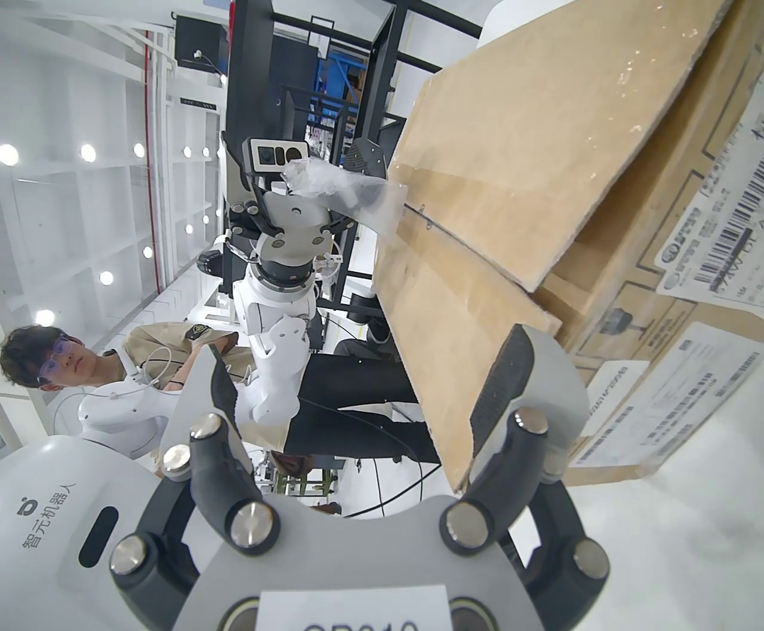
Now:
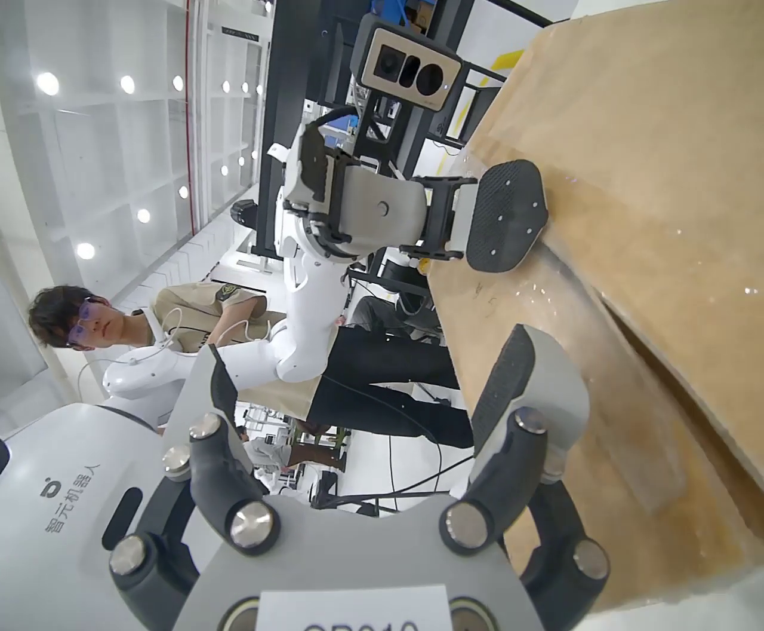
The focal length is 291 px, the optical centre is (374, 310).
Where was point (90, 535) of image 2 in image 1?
[67, 550]
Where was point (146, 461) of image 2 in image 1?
[122, 482]
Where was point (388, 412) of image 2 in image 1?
[367, 435]
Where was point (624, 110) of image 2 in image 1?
[456, 119]
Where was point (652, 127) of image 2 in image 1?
[466, 125]
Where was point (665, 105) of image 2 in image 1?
[471, 110]
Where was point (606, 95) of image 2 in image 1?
[449, 114]
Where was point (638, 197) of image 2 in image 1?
[461, 167]
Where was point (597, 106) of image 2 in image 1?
[445, 121]
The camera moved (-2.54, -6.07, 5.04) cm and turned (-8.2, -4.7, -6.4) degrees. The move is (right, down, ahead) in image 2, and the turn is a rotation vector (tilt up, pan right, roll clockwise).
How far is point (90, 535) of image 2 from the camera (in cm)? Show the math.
Match in image 1: (67, 550)
Lens distortion: too large to triangulate
Depth by eye ≈ 27.2 cm
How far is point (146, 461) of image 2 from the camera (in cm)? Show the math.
Match in image 1: (122, 482)
Lens distortion: too large to triangulate
Depth by eye ≈ 35.8 cm
